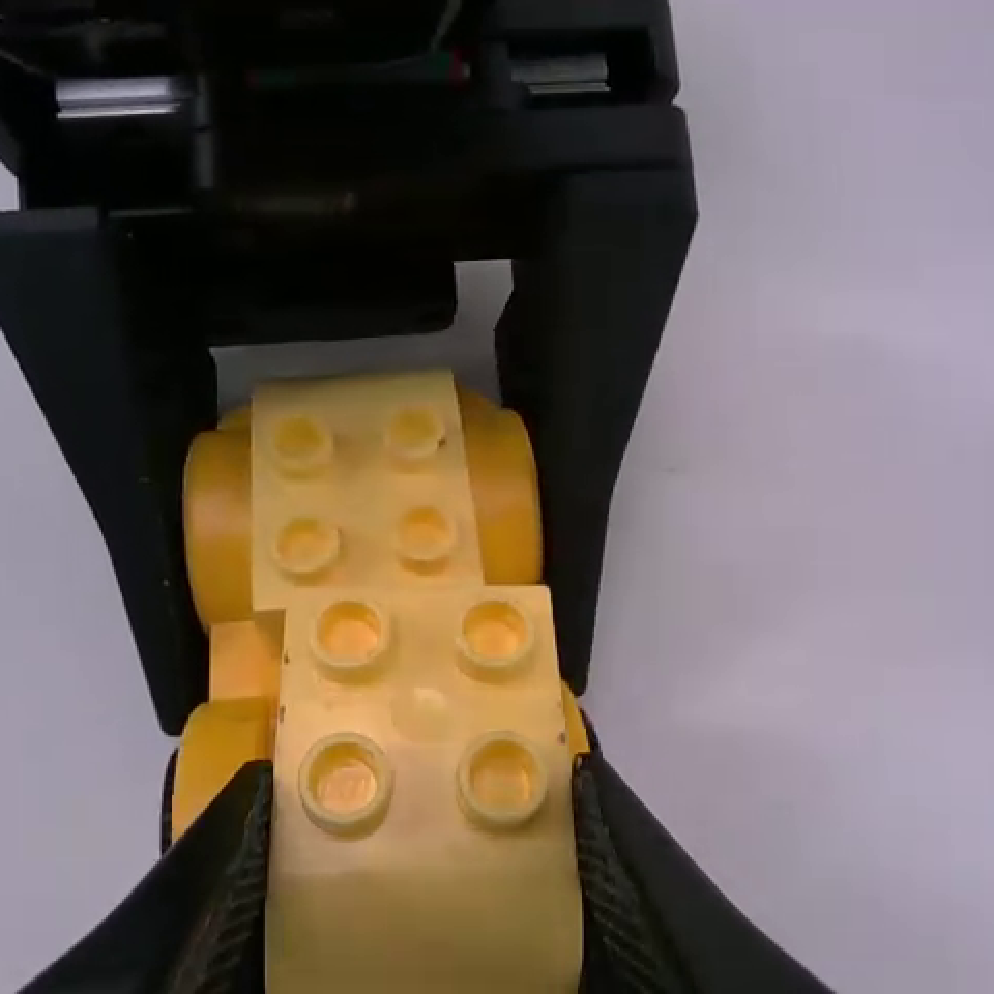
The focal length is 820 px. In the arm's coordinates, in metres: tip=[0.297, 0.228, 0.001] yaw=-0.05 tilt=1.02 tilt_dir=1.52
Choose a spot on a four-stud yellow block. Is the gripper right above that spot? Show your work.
Four-stud yellow block: pixel (425, 810)
Where the gripper would land: (428, 804)
Error right in the image ≈ -0.001 m
Error up in the image ≈ -0.002 m
Image right, in the arm's axes = (cos(yaw), sin(yaw)) = (cos(-0.05), sin(-0.05)) = (0.999, -0.050)
Image up, in the arm's axes = (-sin(yaw), cos(yaw)) = (0.050, 0.999)
Move = error right × image right + error up × image up = -0.001 × (0.999, -0.050) + (-0.002) × (0.050, 0.999) = (-0.001, -0.002) m
Target = tip + move = (0.297, 0.228) + (-0.001, -0.002) = (0.296, 0.226) m
Distance to move = √((-0.001)² + (-0.002)²) = 0.002 m
Lined up (within 0.02 m)? 0.002 < 0.02, so yes
